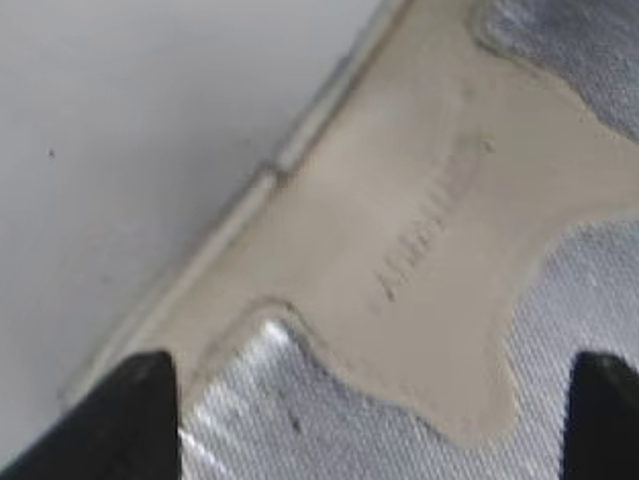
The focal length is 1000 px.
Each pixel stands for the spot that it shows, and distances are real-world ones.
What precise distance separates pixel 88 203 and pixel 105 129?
0.086 feet

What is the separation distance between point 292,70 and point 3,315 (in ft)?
0.41

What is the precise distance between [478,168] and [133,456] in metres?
0.12

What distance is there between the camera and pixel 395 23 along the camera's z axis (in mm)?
201

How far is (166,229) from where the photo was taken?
0.33m

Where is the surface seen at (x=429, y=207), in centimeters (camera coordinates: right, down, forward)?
(2.2, -0.6, 19.7)

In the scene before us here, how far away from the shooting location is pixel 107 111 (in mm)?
343

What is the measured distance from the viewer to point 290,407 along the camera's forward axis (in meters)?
0.18

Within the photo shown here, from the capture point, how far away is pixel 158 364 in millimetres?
113

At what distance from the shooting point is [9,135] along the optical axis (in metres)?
0.34

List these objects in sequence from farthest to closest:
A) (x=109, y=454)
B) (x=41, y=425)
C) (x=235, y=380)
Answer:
(x=41, y=425) > (x=235, y=380) > (x=109, y=454)

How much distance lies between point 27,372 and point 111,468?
23.9 centimetres

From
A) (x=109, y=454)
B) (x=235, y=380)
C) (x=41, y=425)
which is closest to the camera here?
(x=109, y=454)

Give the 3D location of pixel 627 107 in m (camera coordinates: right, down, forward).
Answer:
(0.064, -0.028, 0.206)

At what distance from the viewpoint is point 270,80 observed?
1.148 ft

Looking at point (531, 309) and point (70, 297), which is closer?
point (531, 309)

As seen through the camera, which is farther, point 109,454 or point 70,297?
point 70,297

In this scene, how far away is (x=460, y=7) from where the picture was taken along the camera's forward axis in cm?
20.3

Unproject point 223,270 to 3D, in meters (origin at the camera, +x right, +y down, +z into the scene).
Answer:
(-0.018, 0.006, 0.188)

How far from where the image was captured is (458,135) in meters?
0.20

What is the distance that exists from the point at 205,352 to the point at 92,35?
0.653 ft

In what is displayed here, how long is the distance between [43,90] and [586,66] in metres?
0.20

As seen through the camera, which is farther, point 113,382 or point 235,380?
point 235,380
